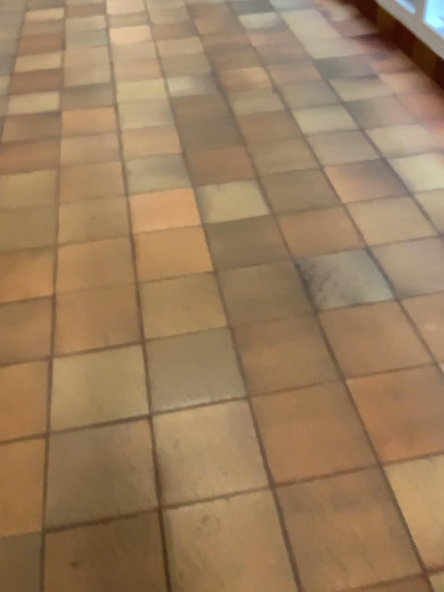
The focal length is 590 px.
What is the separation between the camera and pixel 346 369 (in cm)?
156

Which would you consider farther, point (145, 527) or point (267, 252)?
point (267, 252)

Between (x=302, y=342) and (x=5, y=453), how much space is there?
32.0 inches

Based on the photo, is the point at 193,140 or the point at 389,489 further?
the point at 193,140

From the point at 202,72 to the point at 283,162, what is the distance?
37.4 inches

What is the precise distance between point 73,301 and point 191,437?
2.00 ft

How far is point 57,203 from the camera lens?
85.6 inches

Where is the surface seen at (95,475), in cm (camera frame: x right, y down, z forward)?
(-29, 42, 138)

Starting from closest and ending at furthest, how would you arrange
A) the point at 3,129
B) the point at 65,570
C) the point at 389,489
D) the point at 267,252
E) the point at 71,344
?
the point at 65,570 → the point at 389,489 → the point at 71,344 → the point at 267,252 → the point at 3,129

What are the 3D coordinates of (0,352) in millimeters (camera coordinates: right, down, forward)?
(-622, 160, 1658)

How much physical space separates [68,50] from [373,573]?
3.06 m

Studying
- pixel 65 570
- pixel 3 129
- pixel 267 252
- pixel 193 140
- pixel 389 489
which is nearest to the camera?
pixel 65 570

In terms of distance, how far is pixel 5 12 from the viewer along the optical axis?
380cm

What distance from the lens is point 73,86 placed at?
9.54 feet

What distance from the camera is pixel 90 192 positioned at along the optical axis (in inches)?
87.3

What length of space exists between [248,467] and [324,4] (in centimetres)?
323

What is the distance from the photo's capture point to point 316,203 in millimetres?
2103

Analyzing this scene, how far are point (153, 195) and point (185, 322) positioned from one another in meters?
0.68

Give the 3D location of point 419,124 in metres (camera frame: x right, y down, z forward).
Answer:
(0.85, -0.73, 2.47)

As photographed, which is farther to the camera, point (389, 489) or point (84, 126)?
point (84, 126)

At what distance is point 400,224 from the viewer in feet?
6.52

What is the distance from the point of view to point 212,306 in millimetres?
1749

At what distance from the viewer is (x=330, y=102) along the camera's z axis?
266 centimetres
